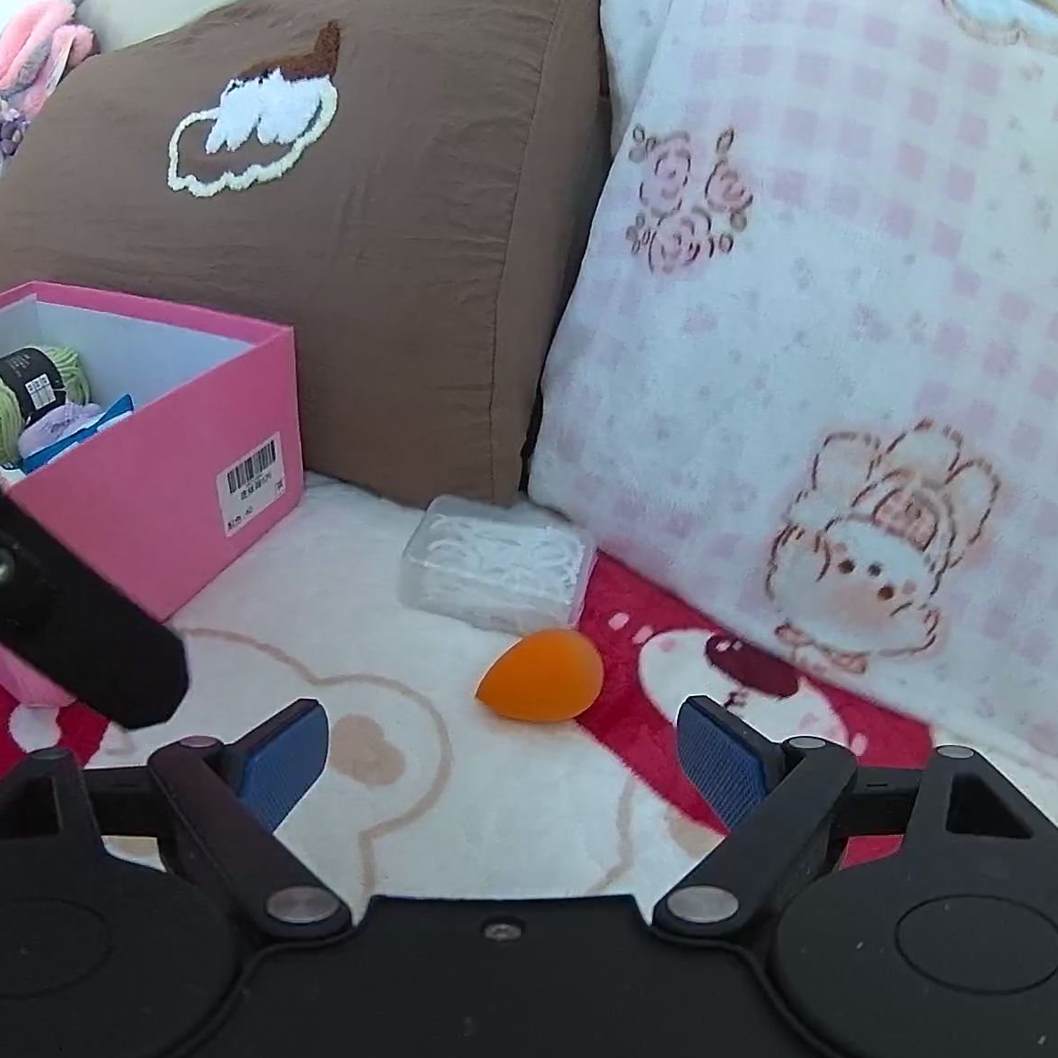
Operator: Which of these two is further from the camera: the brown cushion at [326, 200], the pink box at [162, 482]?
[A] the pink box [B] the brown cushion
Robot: B
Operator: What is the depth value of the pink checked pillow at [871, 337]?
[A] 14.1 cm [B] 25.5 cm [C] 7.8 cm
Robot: B
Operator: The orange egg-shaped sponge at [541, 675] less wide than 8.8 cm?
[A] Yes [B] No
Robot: A
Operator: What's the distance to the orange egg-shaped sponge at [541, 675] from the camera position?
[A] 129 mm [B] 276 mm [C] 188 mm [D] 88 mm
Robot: B
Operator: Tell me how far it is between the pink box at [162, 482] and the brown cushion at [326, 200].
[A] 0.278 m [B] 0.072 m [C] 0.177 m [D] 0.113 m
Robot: C
